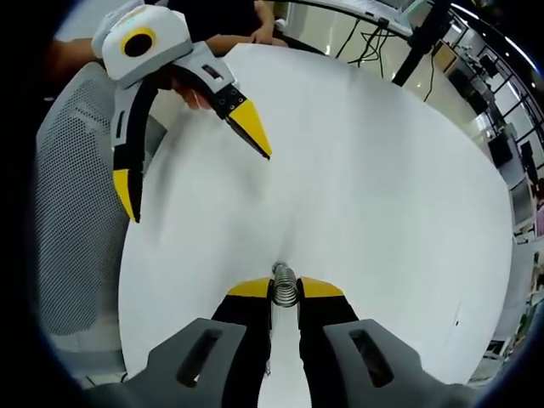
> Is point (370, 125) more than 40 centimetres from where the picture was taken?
no
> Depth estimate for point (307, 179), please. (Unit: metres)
approximately 0.198 metres
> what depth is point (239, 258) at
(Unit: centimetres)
approximately 17.1 centimetres
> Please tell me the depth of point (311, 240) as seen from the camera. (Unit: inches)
approximately 7.1 inches
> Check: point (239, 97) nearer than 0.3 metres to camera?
yes
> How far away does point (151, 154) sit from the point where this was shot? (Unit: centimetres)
approximately 20.5 centimetres
